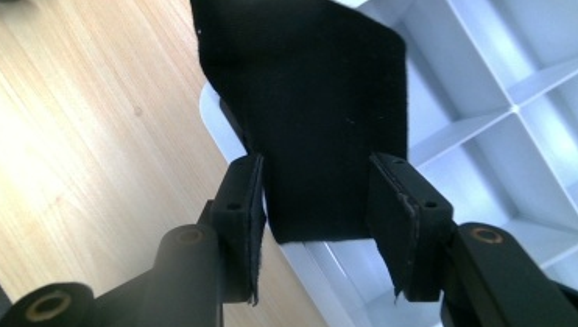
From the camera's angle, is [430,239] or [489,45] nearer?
[430,239]

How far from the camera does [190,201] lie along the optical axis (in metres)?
0.226

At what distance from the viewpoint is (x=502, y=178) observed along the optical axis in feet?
0.694

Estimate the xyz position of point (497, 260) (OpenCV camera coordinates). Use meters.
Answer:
(0.038, 0.018, 0.061)

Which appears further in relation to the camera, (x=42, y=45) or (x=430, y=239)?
(x=42, y=45)

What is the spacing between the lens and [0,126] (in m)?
0.227

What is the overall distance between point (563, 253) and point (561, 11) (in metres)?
0.127

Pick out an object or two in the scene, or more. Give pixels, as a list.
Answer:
- black cloth (307, 106)

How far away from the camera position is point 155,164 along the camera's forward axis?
0.226 meters

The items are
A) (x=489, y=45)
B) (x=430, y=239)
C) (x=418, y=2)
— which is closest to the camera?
(x=430, y=239)

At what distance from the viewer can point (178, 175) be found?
0.226 m

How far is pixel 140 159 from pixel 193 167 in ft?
0.120

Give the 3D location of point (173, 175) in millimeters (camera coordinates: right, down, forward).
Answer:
(-77, 8, 226)

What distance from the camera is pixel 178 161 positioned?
22.5 cm

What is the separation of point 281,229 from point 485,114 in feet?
0.418

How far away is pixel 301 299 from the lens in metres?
0.228

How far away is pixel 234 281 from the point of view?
0.246 ft

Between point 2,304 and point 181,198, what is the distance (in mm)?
243
